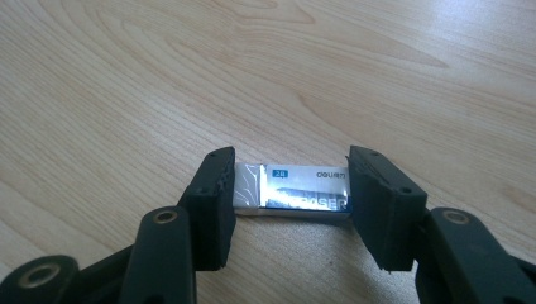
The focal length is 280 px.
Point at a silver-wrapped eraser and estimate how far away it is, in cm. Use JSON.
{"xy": [293, 190], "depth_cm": 8.9}
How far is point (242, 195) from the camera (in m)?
0.090
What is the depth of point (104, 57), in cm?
15.1
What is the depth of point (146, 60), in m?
0.148
